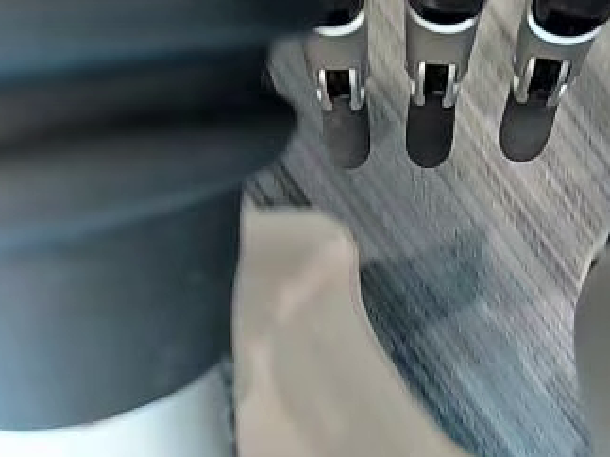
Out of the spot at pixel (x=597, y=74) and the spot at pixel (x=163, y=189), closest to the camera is the spot at pixel (x=163, y=189).
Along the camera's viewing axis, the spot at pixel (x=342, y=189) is 24.1 inches out.
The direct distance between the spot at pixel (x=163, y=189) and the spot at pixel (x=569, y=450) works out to 24.1 inches.
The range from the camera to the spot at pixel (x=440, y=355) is 22.9 inches.
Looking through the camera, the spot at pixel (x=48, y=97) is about 2.1 inches away.
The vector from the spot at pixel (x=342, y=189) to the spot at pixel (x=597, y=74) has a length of 10.8 inches.
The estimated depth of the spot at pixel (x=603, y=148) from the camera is 20.9 inches.
